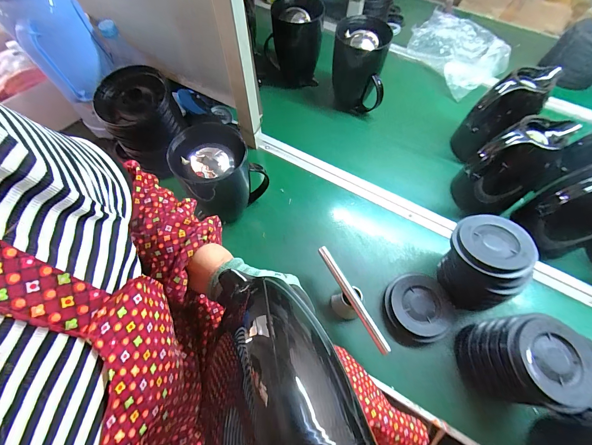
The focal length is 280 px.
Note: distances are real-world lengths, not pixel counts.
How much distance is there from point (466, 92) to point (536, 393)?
743 millimetres

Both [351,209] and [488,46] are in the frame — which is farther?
[488,46]

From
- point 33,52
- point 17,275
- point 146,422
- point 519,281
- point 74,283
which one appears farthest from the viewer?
point 33,52

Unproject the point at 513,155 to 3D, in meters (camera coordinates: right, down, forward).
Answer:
(0.411, -0.127, 0.538)

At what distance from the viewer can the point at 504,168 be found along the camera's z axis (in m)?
0.560

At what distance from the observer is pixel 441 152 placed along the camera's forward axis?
727 millimetres

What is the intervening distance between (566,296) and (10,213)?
0.826 m

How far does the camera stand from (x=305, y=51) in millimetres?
788

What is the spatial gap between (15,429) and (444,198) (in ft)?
2.481

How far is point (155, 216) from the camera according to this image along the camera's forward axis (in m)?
0.355

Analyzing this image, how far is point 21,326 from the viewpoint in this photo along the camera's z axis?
0.178m

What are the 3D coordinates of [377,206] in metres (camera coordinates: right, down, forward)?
(0.184, -0.035, 0.645)

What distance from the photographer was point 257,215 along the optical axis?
640 millimetres

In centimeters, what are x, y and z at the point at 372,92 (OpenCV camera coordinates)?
(19.8, -33.7, 74.0)

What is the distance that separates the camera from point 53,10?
516mm

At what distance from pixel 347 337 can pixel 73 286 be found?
17.43 inches

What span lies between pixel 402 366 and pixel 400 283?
0.473 ft

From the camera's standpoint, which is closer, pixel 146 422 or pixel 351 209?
pixel 146 422

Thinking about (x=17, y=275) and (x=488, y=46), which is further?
(x=488, y=46)

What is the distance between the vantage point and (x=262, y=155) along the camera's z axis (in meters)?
0.697

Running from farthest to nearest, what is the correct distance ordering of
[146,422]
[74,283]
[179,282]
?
[179,282] > [146,422] > [74,283]

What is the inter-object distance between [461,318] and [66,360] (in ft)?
1.912

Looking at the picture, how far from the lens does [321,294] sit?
55.4cm
